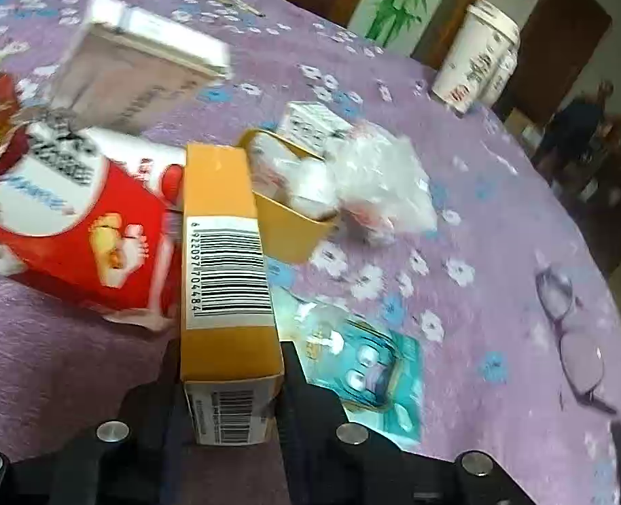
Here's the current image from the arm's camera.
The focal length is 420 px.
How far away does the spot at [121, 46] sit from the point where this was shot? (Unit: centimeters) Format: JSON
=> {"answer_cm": 11.1}
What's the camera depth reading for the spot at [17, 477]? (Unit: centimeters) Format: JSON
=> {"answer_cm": 5.6}
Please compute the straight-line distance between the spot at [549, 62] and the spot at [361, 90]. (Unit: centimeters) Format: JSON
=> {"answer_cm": 446.1}
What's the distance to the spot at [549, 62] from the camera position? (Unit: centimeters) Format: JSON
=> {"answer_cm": 361.4}
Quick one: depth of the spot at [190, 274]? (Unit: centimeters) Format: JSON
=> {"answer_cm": 10.7}
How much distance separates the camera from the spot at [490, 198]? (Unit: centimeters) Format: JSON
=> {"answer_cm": 41.2}
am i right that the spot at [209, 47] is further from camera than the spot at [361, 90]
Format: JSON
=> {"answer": false}
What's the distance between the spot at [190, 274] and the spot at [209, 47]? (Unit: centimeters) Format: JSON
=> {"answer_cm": 8.0}
